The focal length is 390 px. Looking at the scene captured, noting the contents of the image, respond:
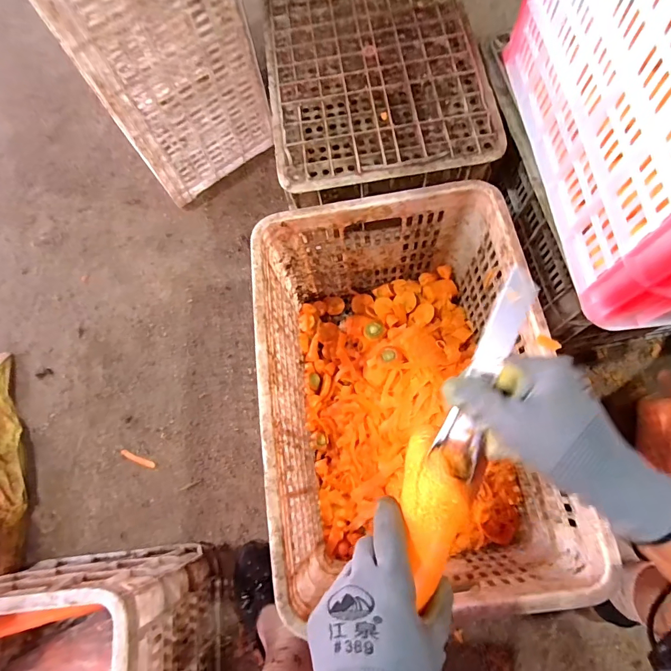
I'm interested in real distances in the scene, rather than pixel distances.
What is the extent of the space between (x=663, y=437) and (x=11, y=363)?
1.181 metres

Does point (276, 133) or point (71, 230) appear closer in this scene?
point (276, 133)

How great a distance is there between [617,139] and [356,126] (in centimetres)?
35.2

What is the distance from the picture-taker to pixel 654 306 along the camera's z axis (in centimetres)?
45.6

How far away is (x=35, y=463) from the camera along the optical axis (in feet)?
2.467

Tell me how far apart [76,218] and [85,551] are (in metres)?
0.714

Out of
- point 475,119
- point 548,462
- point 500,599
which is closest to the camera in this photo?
point 548,462

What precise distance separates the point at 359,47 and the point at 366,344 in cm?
49.7

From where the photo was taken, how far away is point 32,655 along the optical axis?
0.591 metres

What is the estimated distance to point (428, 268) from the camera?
0.744 m

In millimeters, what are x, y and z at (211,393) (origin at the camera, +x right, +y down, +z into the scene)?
(-243, 114, 770)

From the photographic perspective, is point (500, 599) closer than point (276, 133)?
Yes

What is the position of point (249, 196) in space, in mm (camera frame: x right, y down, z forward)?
(-199, -319, 908)

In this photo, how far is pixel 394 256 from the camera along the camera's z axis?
0.694 meters

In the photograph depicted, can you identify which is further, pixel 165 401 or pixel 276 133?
pixel 165 401

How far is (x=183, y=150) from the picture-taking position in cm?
80.1

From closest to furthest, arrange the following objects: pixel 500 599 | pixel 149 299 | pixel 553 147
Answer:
1. pixel 500 599
2. pixel 553 147
3. pixel 149 299

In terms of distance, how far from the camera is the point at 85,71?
1.975ft

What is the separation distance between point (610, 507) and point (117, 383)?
0.827 metres

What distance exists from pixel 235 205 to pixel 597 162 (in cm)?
70.8

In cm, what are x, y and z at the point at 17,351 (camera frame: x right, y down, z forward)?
(-65.3, 3.2, 81.1)

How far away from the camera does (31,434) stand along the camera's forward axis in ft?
2.512

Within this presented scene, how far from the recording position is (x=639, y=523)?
0.233 m
